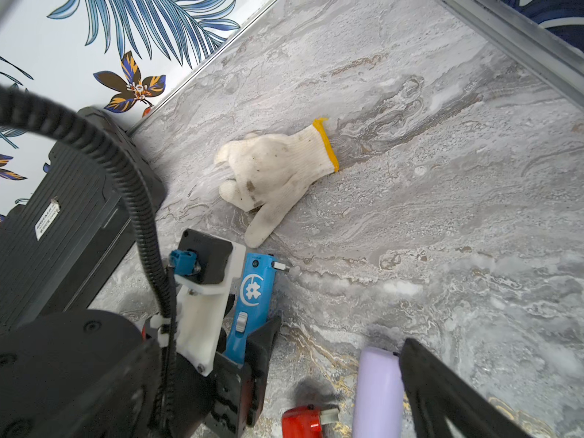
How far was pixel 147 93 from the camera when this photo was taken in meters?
0.515

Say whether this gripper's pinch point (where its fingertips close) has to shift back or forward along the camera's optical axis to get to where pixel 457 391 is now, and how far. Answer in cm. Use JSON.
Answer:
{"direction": "back", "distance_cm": 2.6}

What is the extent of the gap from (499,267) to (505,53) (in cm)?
21.4

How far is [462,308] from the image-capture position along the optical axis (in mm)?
226

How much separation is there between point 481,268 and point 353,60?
28.4cm

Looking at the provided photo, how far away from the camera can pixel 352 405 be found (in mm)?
240

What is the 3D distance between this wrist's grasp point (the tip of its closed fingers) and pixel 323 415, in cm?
18.5

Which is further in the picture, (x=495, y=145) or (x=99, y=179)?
(x=99, y=179)

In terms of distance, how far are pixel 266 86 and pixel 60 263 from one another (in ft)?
1.341

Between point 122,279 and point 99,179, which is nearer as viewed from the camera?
point 99,179

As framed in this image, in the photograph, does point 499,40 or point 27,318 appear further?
point 27,318

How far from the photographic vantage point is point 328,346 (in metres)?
0.260

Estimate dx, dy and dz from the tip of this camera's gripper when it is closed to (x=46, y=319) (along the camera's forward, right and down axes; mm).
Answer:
(28, -126, 1)

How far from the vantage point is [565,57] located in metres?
0.249

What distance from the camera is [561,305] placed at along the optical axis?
0.204 meters

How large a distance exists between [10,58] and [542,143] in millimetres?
735

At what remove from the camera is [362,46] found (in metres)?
0.340

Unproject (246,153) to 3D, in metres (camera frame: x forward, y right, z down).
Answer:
(0.332, -0.064, -0.084)

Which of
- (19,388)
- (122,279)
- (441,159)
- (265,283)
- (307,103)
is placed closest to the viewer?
(19,388)

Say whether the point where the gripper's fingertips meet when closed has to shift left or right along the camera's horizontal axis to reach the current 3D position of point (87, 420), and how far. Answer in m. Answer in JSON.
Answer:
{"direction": "left", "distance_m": 0.048}

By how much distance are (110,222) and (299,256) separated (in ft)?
0.949

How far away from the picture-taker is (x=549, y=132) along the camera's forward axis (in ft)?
0.774

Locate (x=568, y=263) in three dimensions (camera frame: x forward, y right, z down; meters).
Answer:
(0.208, 0.222, 0.033)

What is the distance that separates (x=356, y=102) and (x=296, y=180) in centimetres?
12.7

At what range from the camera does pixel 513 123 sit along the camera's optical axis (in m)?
0.249

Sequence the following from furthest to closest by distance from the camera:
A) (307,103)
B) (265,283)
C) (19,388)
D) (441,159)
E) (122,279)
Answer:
(122,279), (307,103), (441,159), (265,283), (19,388)

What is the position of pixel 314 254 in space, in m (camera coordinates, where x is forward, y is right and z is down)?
(0.292, 0.025, 0.039)
